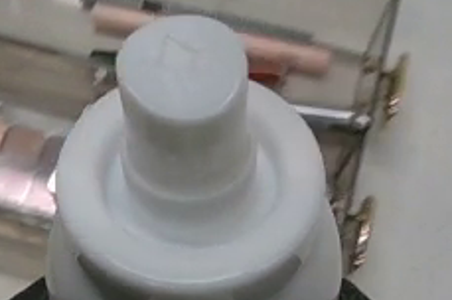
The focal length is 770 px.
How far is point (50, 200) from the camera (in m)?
0.381
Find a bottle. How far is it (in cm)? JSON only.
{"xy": [196, 255], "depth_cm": 8.7}
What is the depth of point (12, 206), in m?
0.382
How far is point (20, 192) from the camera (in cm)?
38.3
